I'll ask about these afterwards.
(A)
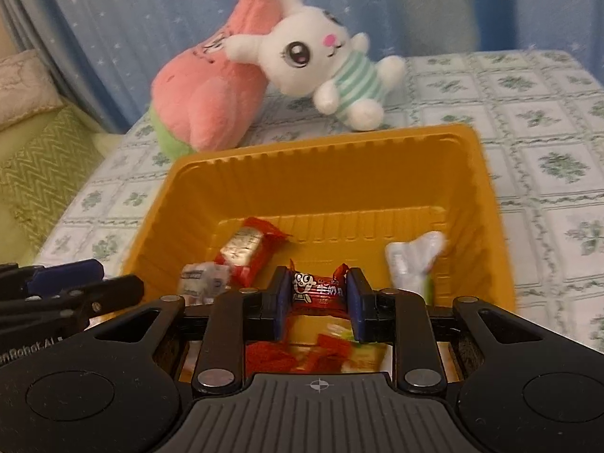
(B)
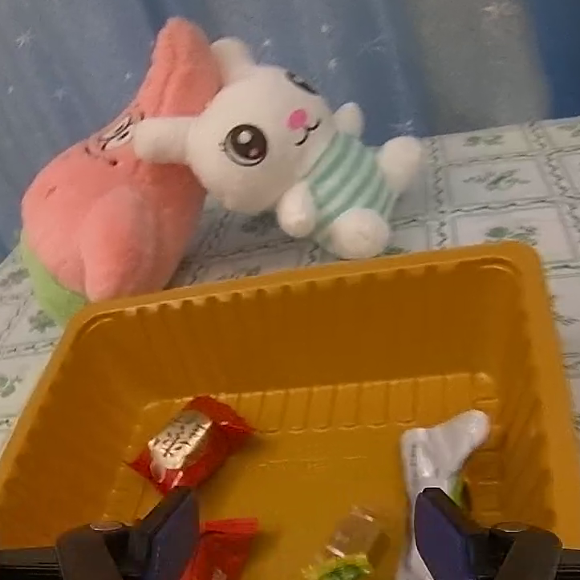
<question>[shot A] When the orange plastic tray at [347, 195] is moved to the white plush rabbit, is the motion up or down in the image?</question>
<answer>Up</answer>
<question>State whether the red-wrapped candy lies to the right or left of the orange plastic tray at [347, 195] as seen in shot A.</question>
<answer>Left</answer>
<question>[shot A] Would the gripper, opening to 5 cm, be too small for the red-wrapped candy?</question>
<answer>No</answer>
